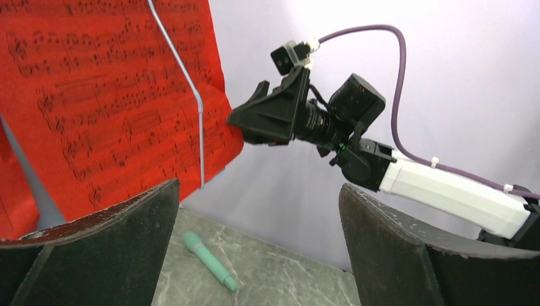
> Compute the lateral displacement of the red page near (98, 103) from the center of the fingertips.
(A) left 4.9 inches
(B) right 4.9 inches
A
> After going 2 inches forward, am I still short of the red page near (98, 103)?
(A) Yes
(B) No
A
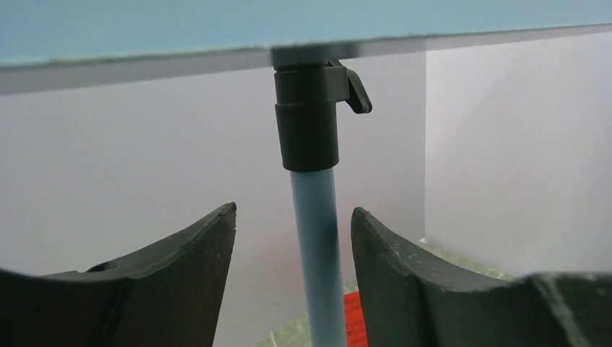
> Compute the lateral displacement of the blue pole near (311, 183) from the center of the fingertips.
right 0.3 inches
